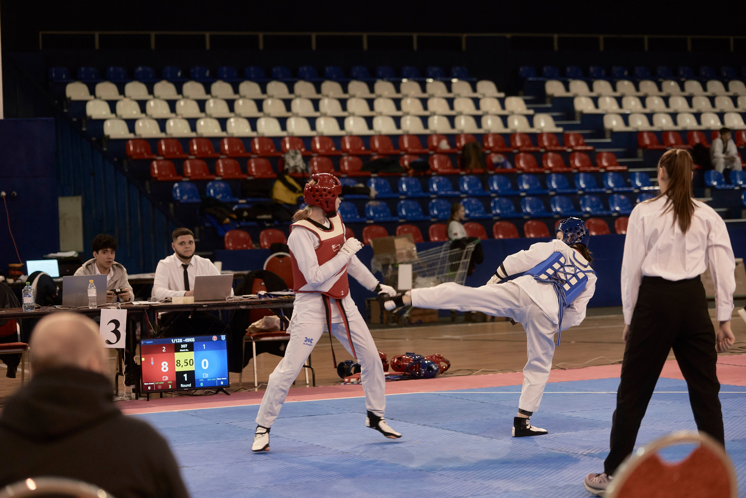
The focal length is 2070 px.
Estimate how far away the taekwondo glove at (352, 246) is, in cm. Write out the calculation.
Edges: (357, 239), (346, 253)
Physical size ~ 10.9 cm
Size in pixels = sqrt((357 - 346)**2 + (253 - 239)**2) = 18 px
Depth = focal length * physical size / size in pixels = 2070 * 10.9 / 18 = 1253.5 cm
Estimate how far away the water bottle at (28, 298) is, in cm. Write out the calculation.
Edges: (27, 281), (29, 311)
Physical size ~ 22.6 cm
Size in pixels = sqrt((29 - 27)**2 + (311 - 281)**2) = 30 px
Depth = focal length * physical size / size in pixels = 2070 * 22.6 / 30 = 1559.4 cm
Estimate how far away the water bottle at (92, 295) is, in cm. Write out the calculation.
Edges: (91, 279), (92, 308)
Physical size ~ 21.6 cm
Size in pixels = sqrt((92 - 91)**2 + (308 - 279)**2) = 29 px
Depth = focal length * physical size / size in pixels = 2070 * 21.6 / 29 = 1541.8 cm
